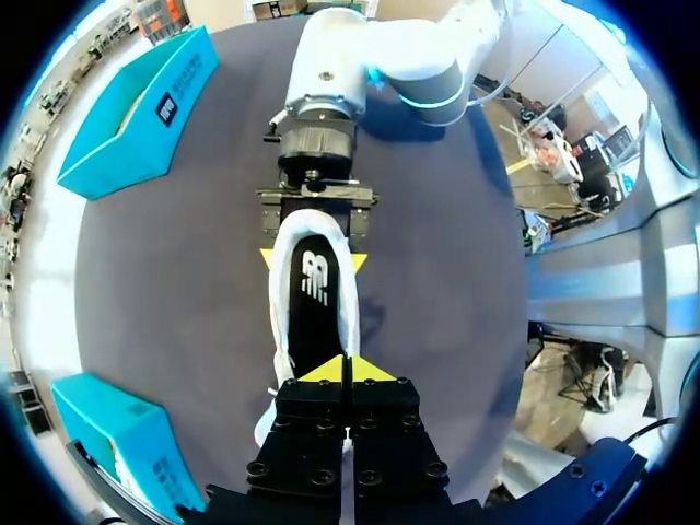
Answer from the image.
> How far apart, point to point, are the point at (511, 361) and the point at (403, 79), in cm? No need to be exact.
Roughly 45 cm in a straight line.
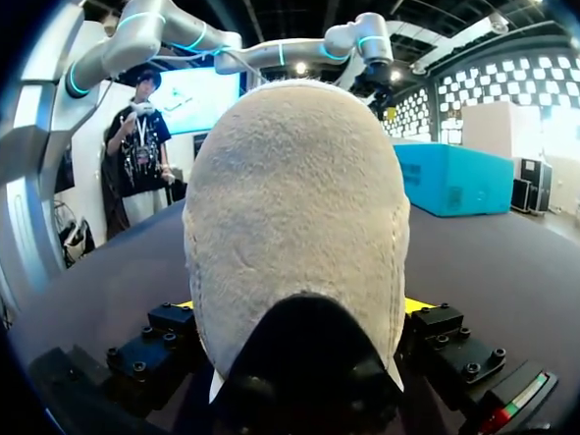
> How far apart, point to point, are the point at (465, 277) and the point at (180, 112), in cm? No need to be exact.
Roughly 208 cm in a straight line.
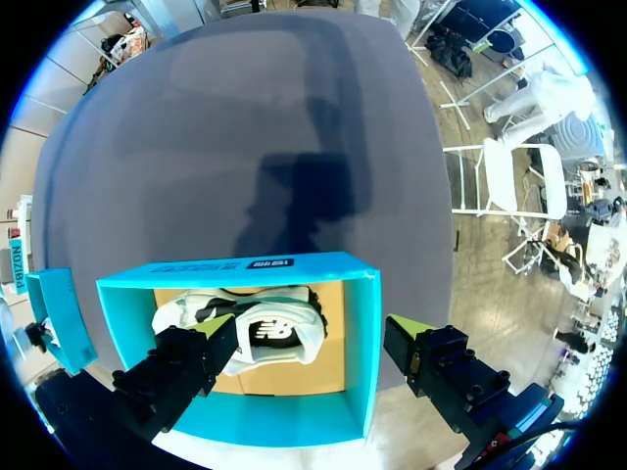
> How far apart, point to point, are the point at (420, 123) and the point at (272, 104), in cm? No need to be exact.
Roughly 29 cm in a straight line.
